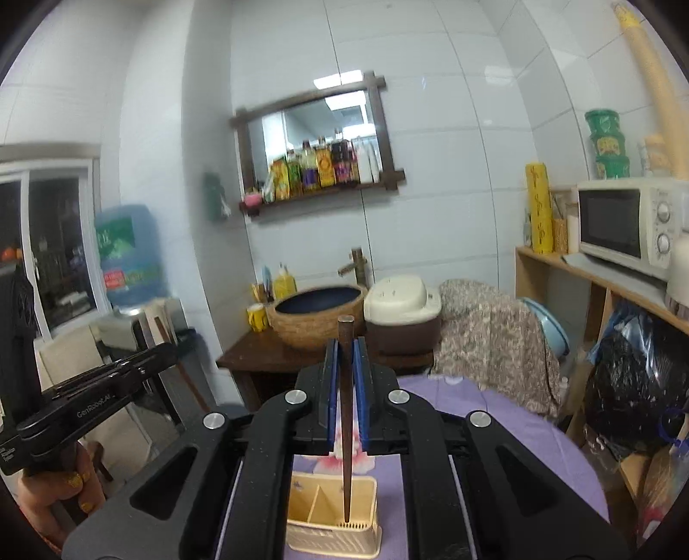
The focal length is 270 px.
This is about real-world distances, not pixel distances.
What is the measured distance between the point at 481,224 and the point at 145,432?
1874mm

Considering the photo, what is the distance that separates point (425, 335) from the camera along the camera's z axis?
0.727 metres

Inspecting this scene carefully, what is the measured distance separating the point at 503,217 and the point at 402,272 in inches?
21.59

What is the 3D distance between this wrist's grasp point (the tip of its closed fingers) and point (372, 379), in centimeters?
3.9

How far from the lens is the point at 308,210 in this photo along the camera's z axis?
1180 mm

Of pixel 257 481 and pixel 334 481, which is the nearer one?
pixel 257 481

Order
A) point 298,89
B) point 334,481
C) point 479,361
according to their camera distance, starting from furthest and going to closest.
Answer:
point 298,89
point 479,361
point 334,481

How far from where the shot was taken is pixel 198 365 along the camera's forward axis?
39.02 inches

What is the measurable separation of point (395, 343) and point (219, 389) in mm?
827

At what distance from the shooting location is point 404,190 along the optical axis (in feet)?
3.575

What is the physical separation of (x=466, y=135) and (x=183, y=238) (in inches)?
49.82

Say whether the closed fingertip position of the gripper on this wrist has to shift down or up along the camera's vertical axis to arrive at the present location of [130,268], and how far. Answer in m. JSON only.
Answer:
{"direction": "up", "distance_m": 0.073}

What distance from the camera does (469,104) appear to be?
0.928 meters

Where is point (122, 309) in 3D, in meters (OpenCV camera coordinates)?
(-0.870, 0.125, 0.760)

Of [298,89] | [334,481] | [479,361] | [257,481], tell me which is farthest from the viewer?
[298,89]

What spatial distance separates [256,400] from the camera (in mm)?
940

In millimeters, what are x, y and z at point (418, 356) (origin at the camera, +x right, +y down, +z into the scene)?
(222, 237, 753)

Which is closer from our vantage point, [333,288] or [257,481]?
[257,481]

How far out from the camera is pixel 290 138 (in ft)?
3.679

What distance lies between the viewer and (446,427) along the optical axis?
0.230 feet

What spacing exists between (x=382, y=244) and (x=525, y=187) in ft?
2.479

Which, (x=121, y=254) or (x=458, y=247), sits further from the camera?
(x=458, y=247)

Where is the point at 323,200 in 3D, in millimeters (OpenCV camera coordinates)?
(-97, -348, 1159)

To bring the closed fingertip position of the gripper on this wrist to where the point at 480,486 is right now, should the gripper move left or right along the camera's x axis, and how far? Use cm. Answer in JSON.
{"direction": "right", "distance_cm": 3.3}

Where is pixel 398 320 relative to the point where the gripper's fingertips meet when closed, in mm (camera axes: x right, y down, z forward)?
(145, 80, 576)

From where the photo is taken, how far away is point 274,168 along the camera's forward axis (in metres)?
1.078

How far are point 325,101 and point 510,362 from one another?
1.303 meters
